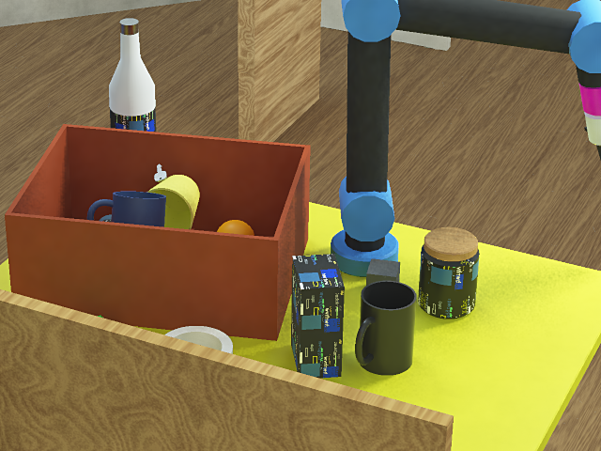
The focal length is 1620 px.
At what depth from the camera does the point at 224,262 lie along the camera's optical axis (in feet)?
7.573

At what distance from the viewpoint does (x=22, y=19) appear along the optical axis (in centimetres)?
512.4

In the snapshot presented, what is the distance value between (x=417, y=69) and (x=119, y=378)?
125.46 inches

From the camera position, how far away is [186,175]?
8.487ft

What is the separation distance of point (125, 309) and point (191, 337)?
0.134 meters

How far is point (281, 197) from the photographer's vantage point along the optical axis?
2580mm

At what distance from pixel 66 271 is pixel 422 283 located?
0.527 metres

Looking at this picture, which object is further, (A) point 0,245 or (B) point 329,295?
(A) point 0,245

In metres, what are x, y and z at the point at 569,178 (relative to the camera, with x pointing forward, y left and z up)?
(4.290, -0.714, 0.126)

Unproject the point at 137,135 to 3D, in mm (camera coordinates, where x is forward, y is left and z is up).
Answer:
(2565, 259, 142)

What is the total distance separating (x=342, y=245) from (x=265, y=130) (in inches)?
73.40

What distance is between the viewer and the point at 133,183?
2610mm

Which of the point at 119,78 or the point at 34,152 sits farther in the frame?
the point at 34,152

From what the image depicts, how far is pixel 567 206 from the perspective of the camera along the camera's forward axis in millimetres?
4156

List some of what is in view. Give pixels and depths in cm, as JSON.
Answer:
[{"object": "box", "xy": [317, 315], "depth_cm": 222.7}, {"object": "mug", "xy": [386, 328], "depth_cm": 225.0}]

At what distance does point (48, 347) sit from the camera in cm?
182.9

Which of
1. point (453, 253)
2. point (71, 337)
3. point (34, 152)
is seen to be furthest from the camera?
point (34, 152)

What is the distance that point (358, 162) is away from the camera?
244.3cm
